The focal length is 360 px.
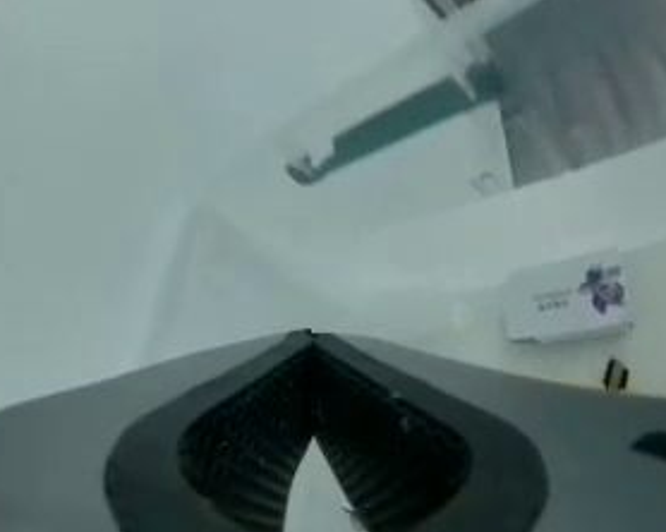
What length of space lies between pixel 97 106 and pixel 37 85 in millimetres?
55

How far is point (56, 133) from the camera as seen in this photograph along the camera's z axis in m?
0.232

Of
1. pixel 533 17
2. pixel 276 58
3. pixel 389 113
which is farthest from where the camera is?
pixel 276 58

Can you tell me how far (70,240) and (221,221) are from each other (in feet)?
0.451

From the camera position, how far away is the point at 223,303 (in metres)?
0.337

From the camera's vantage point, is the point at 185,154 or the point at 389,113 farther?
the point at 185,154

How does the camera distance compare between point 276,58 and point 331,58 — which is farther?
point 331,58

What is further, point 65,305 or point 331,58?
point 331,58

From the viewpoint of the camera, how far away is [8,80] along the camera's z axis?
20.0cm

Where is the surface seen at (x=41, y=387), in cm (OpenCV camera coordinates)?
(-19.8, 9.8, 21.9)

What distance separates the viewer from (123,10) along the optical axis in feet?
0.885

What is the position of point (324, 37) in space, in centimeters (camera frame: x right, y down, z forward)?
(-1.1, -36.5, 50.3)

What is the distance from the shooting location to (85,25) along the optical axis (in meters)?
0.244

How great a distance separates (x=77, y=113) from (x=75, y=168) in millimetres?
50

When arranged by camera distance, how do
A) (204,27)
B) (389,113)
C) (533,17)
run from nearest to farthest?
(533,17) < (389,113) < (204,27)

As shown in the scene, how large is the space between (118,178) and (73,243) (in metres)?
0.066

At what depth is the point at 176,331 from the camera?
11.64 inches

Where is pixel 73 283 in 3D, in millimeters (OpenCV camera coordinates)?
(-191, 23, 241)

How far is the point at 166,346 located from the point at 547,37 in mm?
330

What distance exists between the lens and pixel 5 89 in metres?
0.200

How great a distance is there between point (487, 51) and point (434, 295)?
31.4cm

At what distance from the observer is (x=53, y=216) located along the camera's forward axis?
0.762 feet

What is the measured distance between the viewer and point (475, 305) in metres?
0.395
